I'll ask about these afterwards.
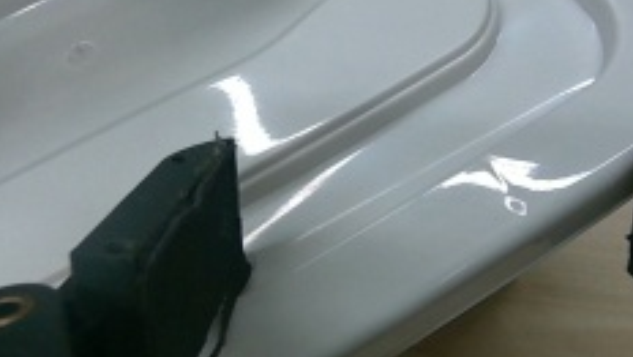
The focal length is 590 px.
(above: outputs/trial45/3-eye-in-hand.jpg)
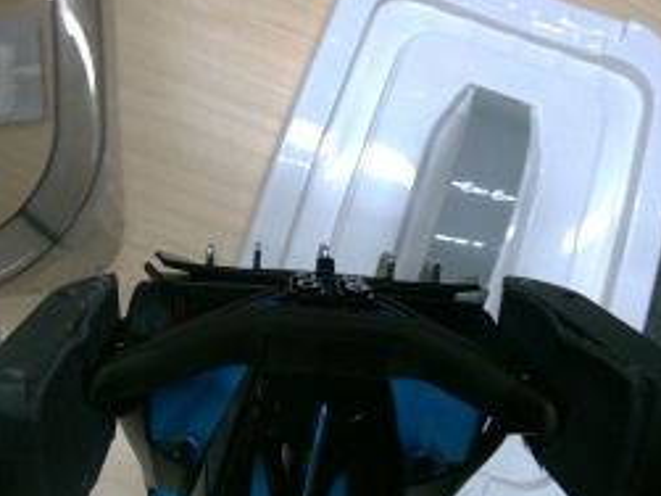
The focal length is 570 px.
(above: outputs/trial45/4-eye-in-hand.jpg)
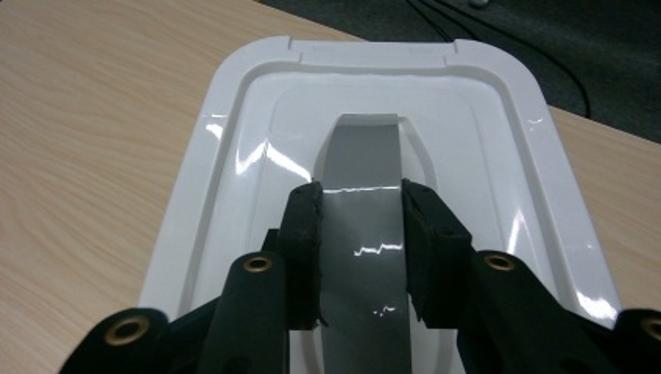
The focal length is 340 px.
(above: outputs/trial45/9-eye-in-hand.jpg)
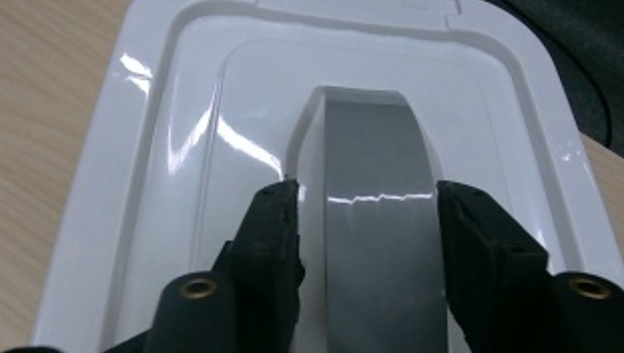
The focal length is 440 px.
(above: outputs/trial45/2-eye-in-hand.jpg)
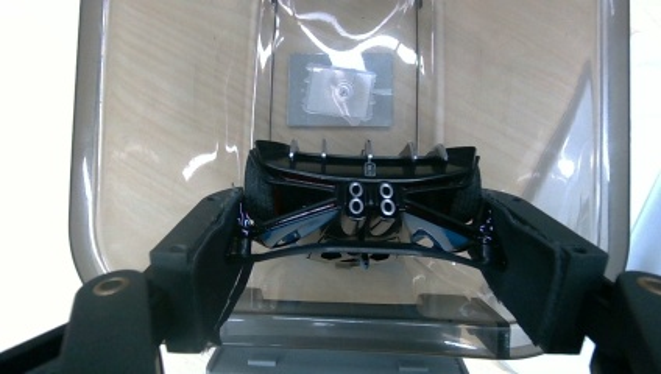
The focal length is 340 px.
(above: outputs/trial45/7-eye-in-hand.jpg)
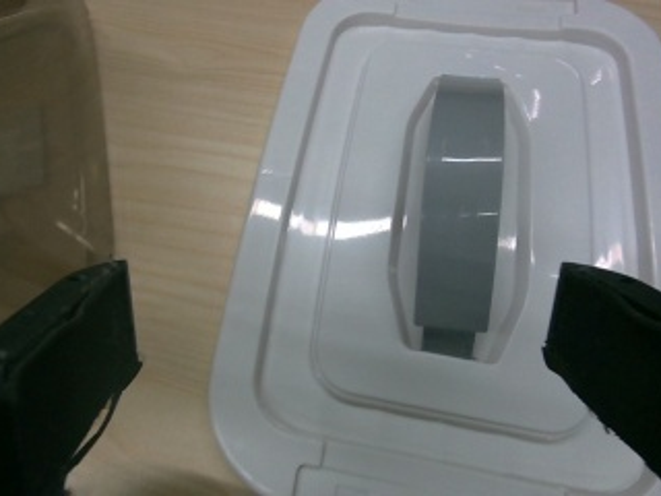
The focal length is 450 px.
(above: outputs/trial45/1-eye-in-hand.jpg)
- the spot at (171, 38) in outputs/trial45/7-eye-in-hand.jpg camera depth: 23.8 centimetres
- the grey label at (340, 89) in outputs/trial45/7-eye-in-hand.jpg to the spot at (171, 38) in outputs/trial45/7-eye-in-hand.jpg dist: 12.7 centimetres
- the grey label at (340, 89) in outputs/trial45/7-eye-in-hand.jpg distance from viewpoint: 22.7 centimetres
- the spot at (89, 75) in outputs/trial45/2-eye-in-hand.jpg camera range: 29.7 centimetres
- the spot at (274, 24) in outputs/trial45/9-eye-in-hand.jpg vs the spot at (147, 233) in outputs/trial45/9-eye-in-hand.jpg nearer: the spot at (147, 233) in outputs/trial45/9-eye-in-hand.jpg
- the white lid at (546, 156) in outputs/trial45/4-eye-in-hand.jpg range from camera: 27.4 centimetres
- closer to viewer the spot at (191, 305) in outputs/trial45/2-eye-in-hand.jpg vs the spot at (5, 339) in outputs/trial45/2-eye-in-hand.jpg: the spot at (191, 305) in outputs/trial45/2-eye-in-hand.jpg
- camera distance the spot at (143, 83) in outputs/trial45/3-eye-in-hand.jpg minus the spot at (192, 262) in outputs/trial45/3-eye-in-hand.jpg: 8.0 centimetres
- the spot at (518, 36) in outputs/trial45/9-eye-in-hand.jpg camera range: 130.2 centimetres
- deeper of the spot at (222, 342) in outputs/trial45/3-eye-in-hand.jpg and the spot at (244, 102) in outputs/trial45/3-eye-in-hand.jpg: the spot at (244, 102) in outputs/trial45/3-eye-in-hand.jpg
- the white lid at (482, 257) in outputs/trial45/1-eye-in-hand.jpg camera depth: 14.8 centimetres
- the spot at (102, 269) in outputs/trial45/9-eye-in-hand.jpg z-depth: 26.3 centimetres
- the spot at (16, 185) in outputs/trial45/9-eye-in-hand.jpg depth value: 30.2 centimetres
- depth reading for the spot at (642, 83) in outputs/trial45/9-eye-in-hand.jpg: 116.6 centimetres
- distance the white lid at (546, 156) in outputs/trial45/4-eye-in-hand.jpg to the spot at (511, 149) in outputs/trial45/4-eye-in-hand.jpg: 5.6 centimetres
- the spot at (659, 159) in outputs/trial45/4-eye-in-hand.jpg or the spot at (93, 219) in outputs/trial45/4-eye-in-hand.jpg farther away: the spot at (659, 159) in outputs/trial45/4-eye-in-hand.jpg
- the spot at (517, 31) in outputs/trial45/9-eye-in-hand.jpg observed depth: 131.6 centimetres
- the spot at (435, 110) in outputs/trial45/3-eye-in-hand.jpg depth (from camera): 12.5 centimetres
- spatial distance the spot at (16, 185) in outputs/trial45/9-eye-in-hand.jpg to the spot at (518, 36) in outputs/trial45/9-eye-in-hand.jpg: 154.0 centimetres
